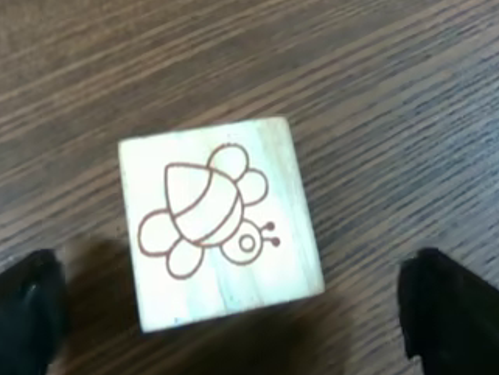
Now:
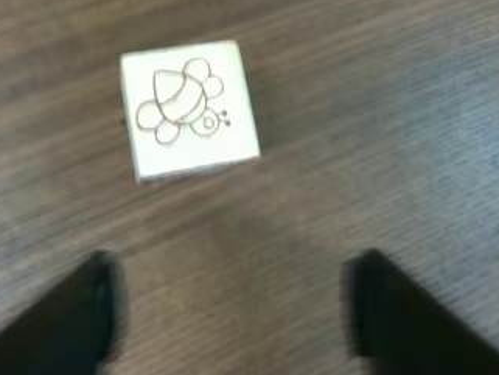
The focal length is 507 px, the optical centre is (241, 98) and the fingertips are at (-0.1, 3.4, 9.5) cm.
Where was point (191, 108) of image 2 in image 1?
[221, 220]
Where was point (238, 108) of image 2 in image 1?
[291, 217]
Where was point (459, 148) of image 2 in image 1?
out of view
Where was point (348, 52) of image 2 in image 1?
[419, 98]
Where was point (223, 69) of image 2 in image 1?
[266, 158]
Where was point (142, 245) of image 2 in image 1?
out of view
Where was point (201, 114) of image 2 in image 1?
[235, 229]
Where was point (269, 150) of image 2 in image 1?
[334, 247]
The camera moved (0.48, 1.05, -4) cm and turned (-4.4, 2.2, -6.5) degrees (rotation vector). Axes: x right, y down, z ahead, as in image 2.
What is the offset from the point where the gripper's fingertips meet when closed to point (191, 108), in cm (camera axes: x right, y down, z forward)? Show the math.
Same point in image 1: (221, 220)
Lens distortion: small
Corrected for the turn = (221, 220) rotated by (4.4, -2.2, 6.5) degrees = (191, 176)
Shift in y = 176 - 108 = 68 px
Pixels from centre = 176 - 98 = 78 px
Depth = (focal length * move down - pixels from centre * move ahead) / shift = (507 * 1.05 - 78 * (-4)) / 68 = (532.35 - (-312)) / 68 = 844.35 / 68 = 12.4 cm
Right of the camera = (x - centre x) * depth / focal length = (191 - 241) * 12.4 / 507 = -1.2 cm
Down from the camera = (y - centre y) * depth / focal length = (108 - 98) * 12.4 / 507 = 0.2 cm
From the fingertips = (right, down, depth) - fingertips = (-1.2, 0.2, 12.4) - (-0.1, 3.4, 9.5) = (-1.1, -3.2, 2.9) cm
Would the fingertips close on that exact spot? no
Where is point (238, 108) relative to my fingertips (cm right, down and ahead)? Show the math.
Same point in image 1: (291, 217)
Lens distortion: small
Corrected for the turn = (291, 217) rotated by (4.4, -2.2, 6.5) degrees = (259, 180)
Shift in y = 180 - 108 = 72 px
Pixels from centre = 180 - 98 = 82 px
Depth = (focal length * move down - pixels from centre * move ahead) / shift = (507 * 1.05 - 82 * (-4)) / 72 = (532.35 - (-328)) / 72 = 860.35 / 72 = 11.9 cm
Right of the camera = (x - centre x) * depth / focal length = (238 - 241) * 11.9 / 507 = -0.1 cm
Down from the camera = (y - centre y) * depth / focal length = (108 - 98) * 11.9 / 507 = 0.2 cm
From the fingertips = (right, down, depth) - fingertips = (-0.1, 0.2, 11.9) - (-0.1, 3.4, 9.5) = (0.0, -3.2, 2.4) cm
Would the fingertips close on that exact spot? no
